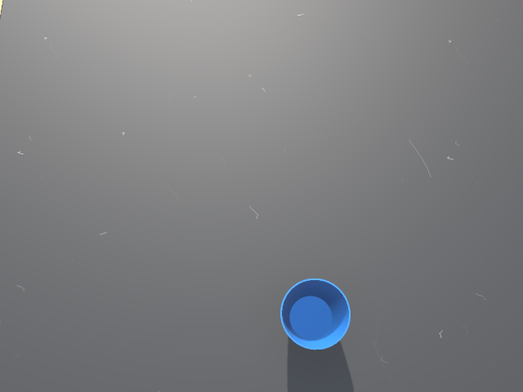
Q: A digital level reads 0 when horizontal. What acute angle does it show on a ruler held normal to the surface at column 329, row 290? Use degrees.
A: 8
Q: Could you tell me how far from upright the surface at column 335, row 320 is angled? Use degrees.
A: 10
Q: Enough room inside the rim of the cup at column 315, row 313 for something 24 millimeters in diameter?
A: Yes.
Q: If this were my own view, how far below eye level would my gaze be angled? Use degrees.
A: 74
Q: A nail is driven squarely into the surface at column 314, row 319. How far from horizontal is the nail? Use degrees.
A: 90
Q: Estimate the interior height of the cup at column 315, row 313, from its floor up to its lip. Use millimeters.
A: 49
